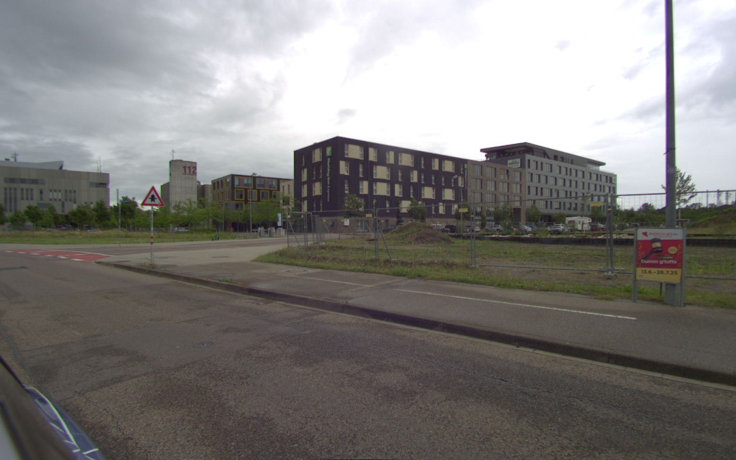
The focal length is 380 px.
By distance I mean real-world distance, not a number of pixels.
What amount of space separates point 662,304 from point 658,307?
0.34 ft

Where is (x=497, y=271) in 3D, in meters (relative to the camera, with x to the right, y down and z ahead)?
(4.19, 1.28, 11.83)

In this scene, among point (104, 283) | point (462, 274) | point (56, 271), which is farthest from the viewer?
point (56, 271)

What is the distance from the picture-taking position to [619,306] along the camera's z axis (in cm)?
645

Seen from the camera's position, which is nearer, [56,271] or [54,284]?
[54,284]

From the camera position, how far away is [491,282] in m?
9.18

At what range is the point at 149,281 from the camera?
12.3m

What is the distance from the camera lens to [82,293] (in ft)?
31.9

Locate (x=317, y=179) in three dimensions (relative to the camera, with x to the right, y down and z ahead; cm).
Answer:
(-830, -885, 7018)

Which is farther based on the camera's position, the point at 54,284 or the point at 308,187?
the point at 308,187

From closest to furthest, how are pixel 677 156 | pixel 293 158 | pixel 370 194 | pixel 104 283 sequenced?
1. pixel 677 156
2. pixel 104 283
3. pixel 370 194
4. pixel 293 158

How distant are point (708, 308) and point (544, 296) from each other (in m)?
2.40

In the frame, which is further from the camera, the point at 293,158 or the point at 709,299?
the point at 293,158

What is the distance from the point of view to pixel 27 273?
15166 millimetres

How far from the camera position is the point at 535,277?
10.3 meters

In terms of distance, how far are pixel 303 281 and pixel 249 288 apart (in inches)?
65.6

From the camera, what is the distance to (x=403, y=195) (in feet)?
246

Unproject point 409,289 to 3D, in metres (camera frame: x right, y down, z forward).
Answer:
(1.06, 1.34, 8.60)

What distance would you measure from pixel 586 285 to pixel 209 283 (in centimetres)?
947

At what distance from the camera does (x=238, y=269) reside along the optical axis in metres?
13.8

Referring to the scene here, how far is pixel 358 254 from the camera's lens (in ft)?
70.7

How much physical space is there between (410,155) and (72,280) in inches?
2685

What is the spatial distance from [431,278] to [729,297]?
5.71 m
